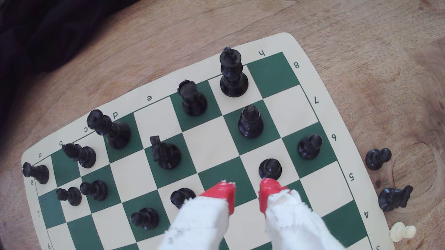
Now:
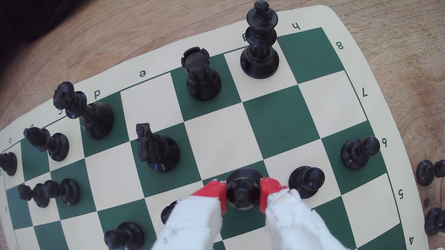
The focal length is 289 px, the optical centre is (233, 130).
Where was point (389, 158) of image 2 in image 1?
[339, 149]
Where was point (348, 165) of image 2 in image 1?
[304, 156]
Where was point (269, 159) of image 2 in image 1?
[243, 155]
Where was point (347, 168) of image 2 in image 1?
[303, 159]
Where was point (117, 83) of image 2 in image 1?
[130, 106]
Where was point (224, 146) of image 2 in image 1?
[211, 148]
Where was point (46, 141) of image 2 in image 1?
[79, 153]
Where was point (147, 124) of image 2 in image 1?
[158, 136]
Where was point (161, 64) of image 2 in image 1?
[162, 90]
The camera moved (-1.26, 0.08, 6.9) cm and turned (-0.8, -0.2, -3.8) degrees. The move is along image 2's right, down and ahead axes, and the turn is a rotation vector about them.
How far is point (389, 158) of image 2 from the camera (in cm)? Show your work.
Match in image 1: (339, 149)
Lens distortion: too large to triangulate
Estimated depth ≈ 16.1 cm
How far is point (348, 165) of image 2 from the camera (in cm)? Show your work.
Match in image 1: (304, 156)
Lens distortion: too large to triangulate
Estimated depth ≈ 15.7 cm
